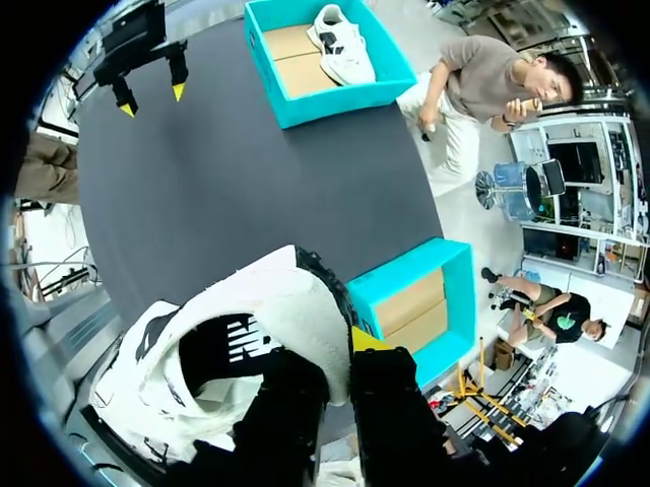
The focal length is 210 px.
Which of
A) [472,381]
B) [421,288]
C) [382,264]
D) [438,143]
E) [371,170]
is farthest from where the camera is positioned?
[472,381]

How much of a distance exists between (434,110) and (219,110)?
910mm

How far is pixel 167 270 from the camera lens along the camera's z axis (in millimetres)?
380

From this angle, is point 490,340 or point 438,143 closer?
point 438,143

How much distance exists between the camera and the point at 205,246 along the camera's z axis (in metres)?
0.41

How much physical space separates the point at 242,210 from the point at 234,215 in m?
0.02

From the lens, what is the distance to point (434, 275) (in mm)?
596

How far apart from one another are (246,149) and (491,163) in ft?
7.50

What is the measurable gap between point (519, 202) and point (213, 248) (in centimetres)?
246.2

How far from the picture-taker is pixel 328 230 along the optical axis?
485mm

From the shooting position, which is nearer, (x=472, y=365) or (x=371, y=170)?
(x=371, y=170)

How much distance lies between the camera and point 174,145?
338mm

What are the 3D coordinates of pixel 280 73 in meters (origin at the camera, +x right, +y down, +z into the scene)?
(-0.148, -0.433, 0.375)

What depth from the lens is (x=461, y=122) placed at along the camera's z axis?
845mm

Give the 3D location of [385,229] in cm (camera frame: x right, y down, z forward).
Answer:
(11.1, -5.0, 52.7)

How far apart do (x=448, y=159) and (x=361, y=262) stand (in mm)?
899

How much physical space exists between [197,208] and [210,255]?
0.11 metres

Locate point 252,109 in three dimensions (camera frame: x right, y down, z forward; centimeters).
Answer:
(-20.4, -32.3, 38.1)

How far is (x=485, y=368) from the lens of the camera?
1.95m

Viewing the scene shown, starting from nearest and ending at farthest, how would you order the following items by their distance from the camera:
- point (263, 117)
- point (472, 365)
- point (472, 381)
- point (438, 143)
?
point (263, 117) < point (438, 143) < point (472, 381) < point (472, 365)

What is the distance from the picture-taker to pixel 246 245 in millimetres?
435

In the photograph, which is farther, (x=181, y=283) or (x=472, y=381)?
(x=472, y=381)

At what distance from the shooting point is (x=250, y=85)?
365 mm
